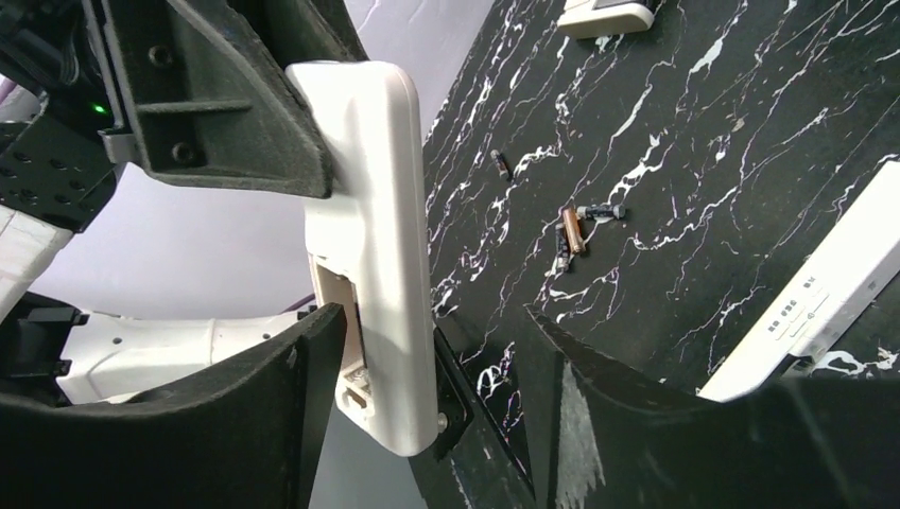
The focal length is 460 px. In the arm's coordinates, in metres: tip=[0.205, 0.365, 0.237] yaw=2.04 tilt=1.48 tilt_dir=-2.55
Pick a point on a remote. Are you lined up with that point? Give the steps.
Remote: pixel (373, 203)
Where the gripper would land if lowered straight down: (426, 313)
Offset right in the image ≈ 0.025 m (as if seen from straight overhead; perspective puts the point's pixel left of the landing spot)
Offset up in the image ≈ 0.014 m
Image right, in the arm's axes = (cos(yaw), sin(yaw)) = (cos(2.04), sin(2.04)) = (-0.452, 0.892)
Image up, in the arm's axes = (-sin(yaw), cos(yaw)) = (-0.892, -0.452)
Move = offset right × image right + offset up × image up = 0.025 × (-0.452, 0.892) + 0.014 × (-0.892, -0.452) = (-0.024, 0.016) m
Target = tip + move = (0.205, 0.365) + (-0.024, 0.016) = (0.181, 0.381) m
Distance to move = √((-0.024)² + 0.016²) = 0.029 m
Lined up (within 0.02 m)? 0.029 ≥ 0.02, so no
